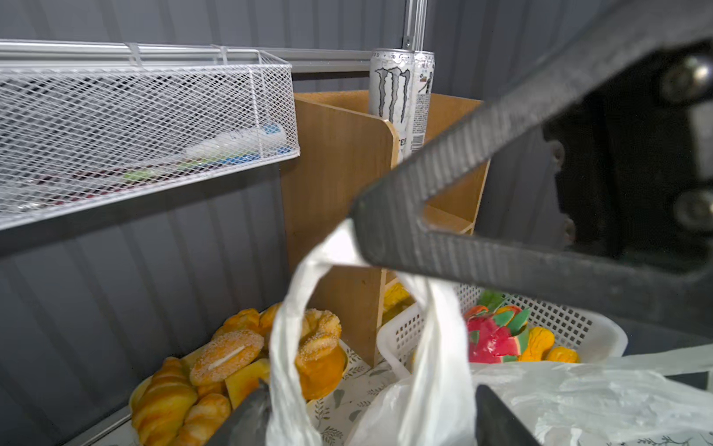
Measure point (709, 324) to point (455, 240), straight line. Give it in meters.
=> 0.047 m
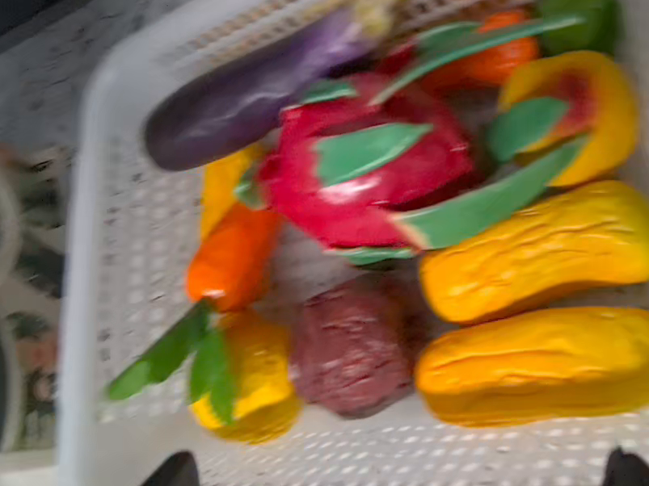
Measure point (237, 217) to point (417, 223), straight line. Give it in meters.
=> 0.132 m
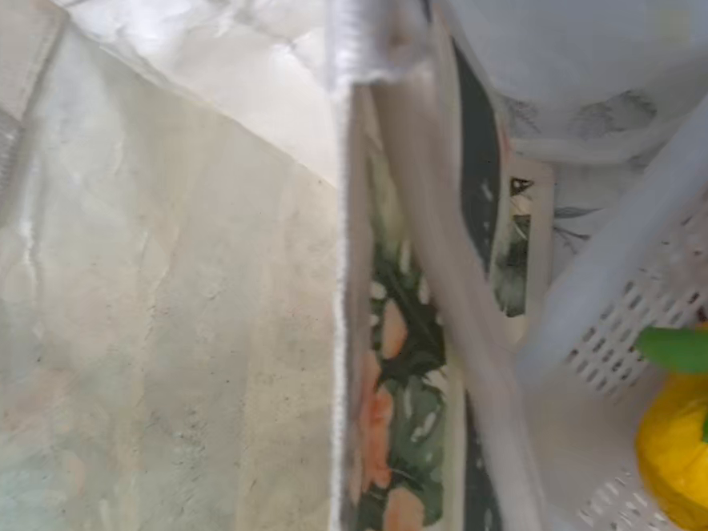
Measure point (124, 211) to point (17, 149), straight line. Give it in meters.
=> 0.039 m
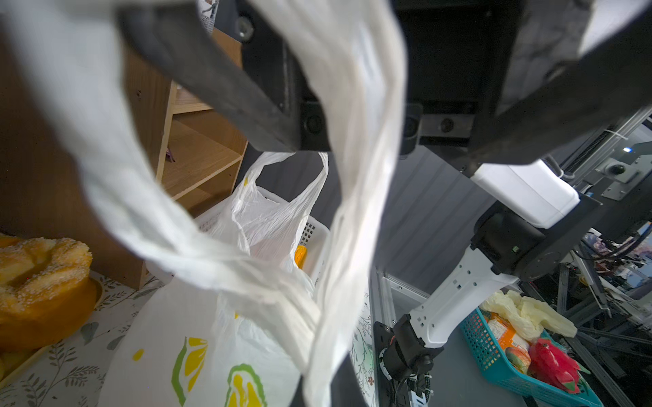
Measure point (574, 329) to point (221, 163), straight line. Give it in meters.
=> 1.057 m
